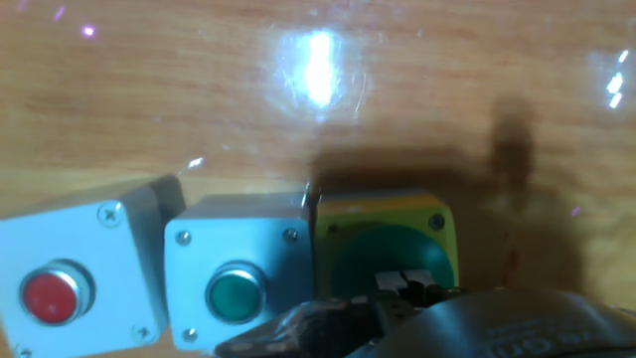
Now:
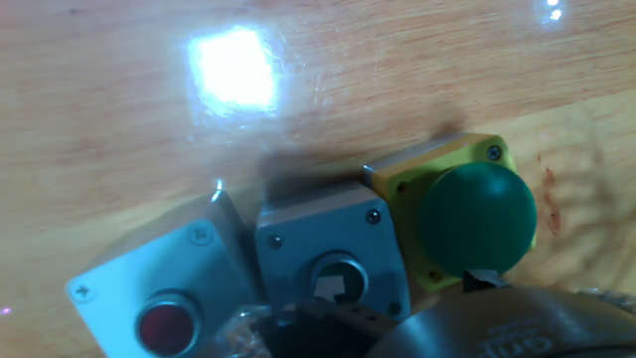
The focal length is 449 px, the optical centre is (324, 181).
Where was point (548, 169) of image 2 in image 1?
[513, 251]
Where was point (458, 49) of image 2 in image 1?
[448, 104]
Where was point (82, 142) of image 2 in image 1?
[57, 95]
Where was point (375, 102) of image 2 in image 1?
[349, 134]
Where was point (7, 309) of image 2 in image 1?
out of view
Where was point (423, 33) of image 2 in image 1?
[417, 79]
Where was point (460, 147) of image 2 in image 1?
[405, 204]
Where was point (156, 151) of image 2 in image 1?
[123, 122]
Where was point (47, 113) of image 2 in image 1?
[32, 59]
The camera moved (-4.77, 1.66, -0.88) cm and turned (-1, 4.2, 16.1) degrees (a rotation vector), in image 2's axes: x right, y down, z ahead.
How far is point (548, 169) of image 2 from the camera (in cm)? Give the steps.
In image 1: (513, 251)
Lens distortion: small
Without the rotation = (513, 251) rotated by (1, -4.2, -16.1) degrees = (486, 192)
Parallax in x = 486 − 548 = -62 px
Pixels from centre = 486 − 324 = 162 px
Depth = (focal length × move right − pixels from centre × move ahead) ÷ parallax = (449 × (-4.77) − 162 × (-0.88)) ÷ (-62) = (-2141.73 − (-142.56)) ÷ (-62) = -1999.17 ÷ (-62) = 32.2 cm
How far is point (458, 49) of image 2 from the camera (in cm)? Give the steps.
In image 1: (448, 104)
Lens distortion: small
Without the rotation = (448, 104) rotated by (1, -4.2, -16.1) degrees = (387, 71)
Parallax in x = 387 − 458 = -71 px
Pixels from centre = 387 − 324 = 63 px
Depth = (focal length × move right − pixels from centre × move ahead) ÷ parallax = (449 × (-4.77) − 63 × (-0.88)) ÷ (-71) = (-2141.73 − (-55.44)) ÷ (-71) = -2086.29 ÷ (-71) = 29.4 cm
